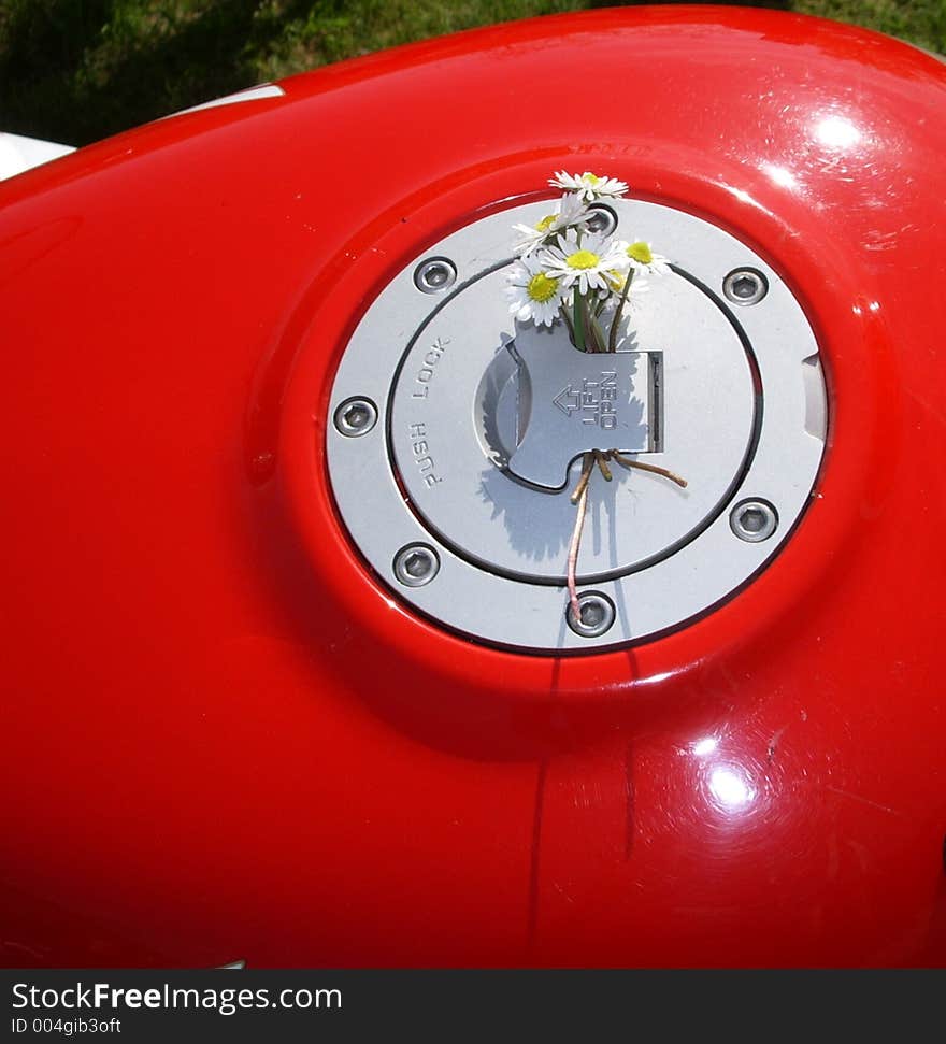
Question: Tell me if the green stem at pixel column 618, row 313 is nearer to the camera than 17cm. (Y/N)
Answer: N

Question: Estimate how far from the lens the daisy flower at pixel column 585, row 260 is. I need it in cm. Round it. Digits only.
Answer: 42

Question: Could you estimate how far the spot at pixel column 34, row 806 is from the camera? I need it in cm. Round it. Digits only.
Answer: 42

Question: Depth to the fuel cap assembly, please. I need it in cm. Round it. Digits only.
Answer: 43

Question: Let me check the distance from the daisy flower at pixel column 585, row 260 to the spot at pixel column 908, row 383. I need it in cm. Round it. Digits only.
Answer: 8

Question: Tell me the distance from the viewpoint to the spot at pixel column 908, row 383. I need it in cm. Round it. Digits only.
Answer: 42

